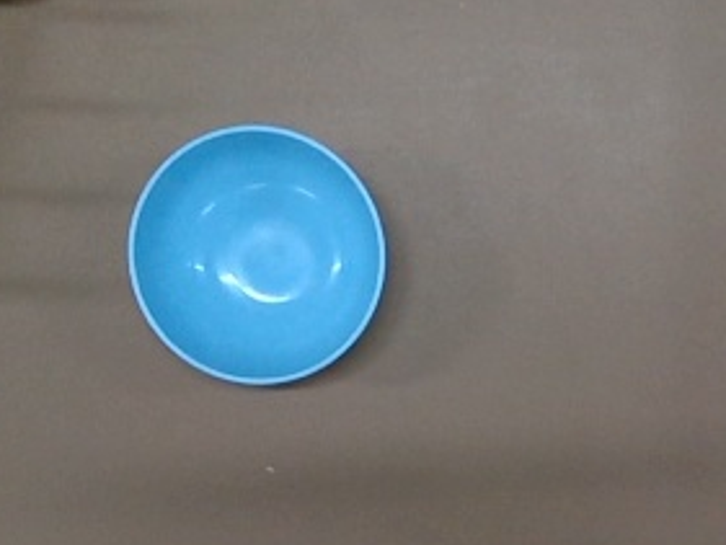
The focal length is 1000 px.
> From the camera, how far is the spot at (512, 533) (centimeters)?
57.5 cm
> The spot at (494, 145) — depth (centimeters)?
57.4 cm
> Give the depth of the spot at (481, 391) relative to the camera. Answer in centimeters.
57.6 cm
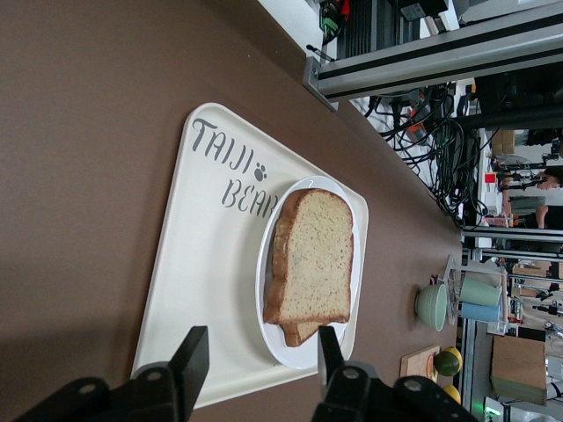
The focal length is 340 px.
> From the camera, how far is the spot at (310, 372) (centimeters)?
45.7 cm
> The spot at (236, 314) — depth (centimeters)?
34.0 cm
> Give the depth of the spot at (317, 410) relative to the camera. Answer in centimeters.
9.0 cm
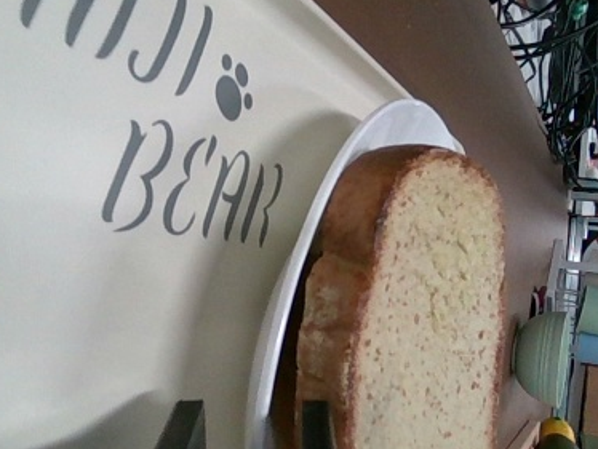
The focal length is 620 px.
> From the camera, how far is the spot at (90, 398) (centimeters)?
14.7 cm
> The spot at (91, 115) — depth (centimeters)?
13.9 cm
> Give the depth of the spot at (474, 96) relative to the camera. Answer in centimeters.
47.3 cm
